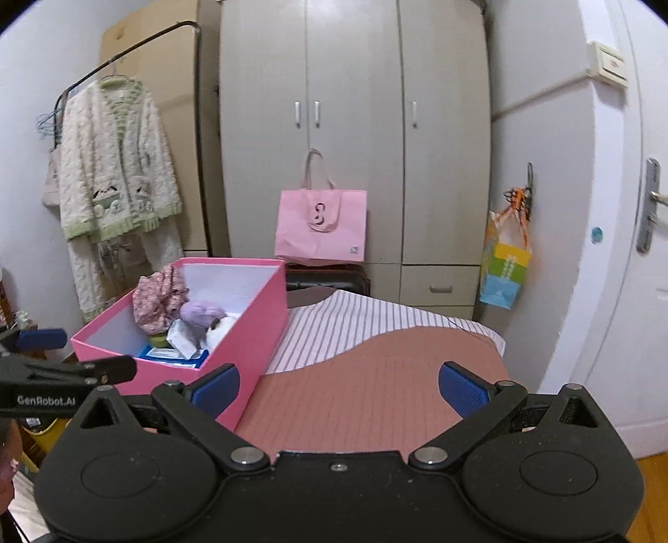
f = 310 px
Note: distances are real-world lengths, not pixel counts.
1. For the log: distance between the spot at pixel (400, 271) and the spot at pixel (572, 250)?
740 millimetres.
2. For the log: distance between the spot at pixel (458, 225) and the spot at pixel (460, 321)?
729 millimetres.
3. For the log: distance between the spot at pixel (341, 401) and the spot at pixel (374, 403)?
40 millimetres.
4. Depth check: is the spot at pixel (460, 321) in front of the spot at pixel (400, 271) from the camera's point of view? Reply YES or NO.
YES.
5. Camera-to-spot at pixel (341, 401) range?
365 millimetres.
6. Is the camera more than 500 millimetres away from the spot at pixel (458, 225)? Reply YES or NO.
YES.
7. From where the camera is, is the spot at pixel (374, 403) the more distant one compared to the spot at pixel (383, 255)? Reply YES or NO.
NO.
